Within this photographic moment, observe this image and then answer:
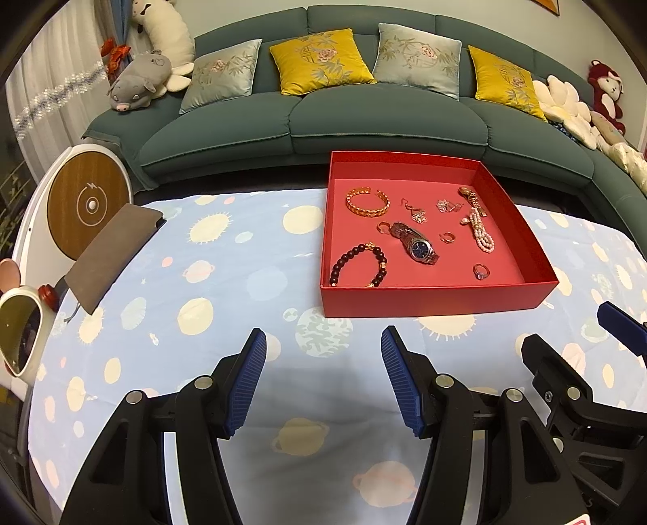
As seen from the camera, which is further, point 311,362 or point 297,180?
point 297,180

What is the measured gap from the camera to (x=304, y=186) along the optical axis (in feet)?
3.478

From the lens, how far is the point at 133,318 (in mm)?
238

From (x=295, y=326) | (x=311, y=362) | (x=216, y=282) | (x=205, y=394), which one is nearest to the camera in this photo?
(x=205, y=394)

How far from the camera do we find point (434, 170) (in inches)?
13.32

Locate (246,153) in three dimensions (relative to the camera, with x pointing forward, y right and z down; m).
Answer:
(0.794, -0.278, -0.421)

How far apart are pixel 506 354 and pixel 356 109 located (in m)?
0.808

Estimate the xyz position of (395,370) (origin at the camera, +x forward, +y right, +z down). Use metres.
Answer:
(0.096, 0.029, 0.041)

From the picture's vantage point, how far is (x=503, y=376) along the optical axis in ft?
0.559

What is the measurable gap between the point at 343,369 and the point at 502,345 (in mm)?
156

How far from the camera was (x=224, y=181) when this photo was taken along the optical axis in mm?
1162

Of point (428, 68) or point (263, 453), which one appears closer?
point (263, 453)

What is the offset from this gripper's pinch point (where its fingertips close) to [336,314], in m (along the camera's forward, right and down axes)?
(0.090, 0.010, 0.004)

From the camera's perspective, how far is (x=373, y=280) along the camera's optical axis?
0.796 feet

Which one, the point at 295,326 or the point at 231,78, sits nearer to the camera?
the point at 295,326

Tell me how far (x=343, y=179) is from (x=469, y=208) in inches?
7.68

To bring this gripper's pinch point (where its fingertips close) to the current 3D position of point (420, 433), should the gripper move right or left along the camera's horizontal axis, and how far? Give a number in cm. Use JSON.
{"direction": "right", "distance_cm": 3.0}

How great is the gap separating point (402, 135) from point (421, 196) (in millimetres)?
502

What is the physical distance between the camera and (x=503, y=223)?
0.889 ft

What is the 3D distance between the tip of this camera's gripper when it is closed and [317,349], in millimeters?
86

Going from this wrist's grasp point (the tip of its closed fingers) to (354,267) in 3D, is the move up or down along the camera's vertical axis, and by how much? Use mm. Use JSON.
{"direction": "up", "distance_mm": 38}

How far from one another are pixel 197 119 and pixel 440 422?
1132mm

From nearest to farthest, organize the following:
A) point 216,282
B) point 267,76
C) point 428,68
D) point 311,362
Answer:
point 311,362 → point 216,282 → point 428,68 → point 267,76

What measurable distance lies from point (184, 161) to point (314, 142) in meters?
0.521

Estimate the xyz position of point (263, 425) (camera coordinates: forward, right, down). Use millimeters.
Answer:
(169, -49, 123)

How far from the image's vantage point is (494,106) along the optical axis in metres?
0.724

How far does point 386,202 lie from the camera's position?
32.2cm
